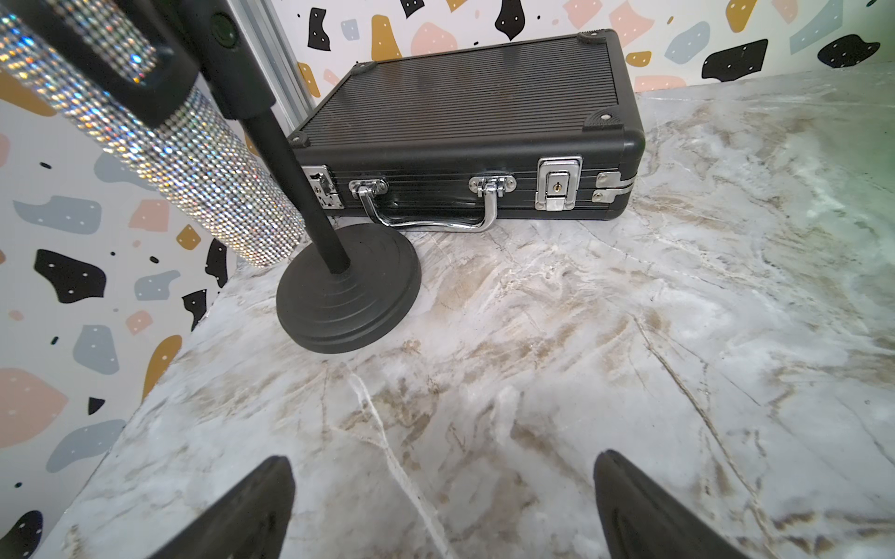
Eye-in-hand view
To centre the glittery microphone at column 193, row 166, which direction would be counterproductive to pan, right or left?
right

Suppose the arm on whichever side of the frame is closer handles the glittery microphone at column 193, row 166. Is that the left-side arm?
yes

